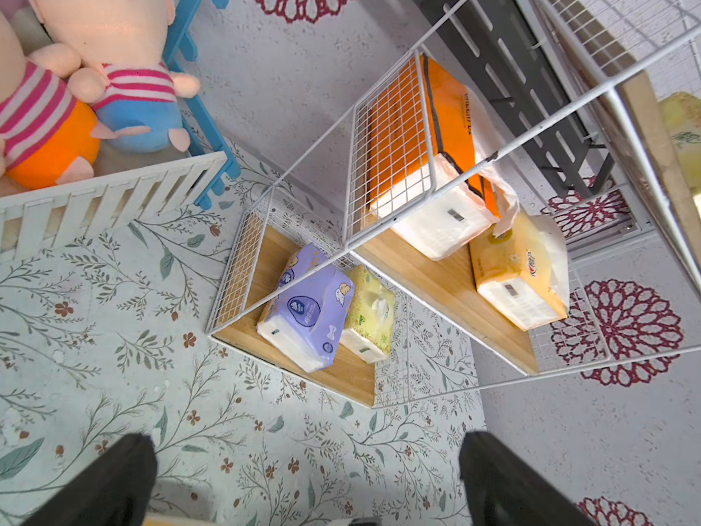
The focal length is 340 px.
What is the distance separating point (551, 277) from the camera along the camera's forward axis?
0.377 meters

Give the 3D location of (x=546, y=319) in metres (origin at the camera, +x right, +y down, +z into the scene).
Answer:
(0.213, 0.058, 0.400)

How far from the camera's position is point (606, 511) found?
67.2cm

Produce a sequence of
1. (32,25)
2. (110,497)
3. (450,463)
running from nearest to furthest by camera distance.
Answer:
(110,497) < (32,25) < (450,463)

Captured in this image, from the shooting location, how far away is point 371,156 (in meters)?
0.314

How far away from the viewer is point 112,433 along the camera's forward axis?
0.975ft

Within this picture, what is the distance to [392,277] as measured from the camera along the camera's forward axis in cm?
29.0

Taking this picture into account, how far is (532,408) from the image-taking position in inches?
32.05

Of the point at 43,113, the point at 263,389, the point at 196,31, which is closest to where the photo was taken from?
the point at 43,113

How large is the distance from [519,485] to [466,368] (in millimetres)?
833

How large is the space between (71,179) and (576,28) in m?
0.376

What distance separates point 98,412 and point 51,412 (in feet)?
0.118

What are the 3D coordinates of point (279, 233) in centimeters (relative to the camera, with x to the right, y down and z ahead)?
(-11.7, -4.5, 53.7)

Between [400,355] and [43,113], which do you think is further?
[400,355]

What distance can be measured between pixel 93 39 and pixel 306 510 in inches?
20.19

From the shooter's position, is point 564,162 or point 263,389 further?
point 564,162

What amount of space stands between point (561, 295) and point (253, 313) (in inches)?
14.15

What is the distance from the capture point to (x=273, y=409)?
431 millimetres

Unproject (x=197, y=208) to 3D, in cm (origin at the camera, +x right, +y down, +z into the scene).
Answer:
(-21.5, -7.1, 45.5)

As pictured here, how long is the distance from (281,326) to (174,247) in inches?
6.41

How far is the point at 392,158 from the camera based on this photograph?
285mm

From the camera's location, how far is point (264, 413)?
1.372 ft

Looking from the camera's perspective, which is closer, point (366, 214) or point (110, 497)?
point (110, 497)
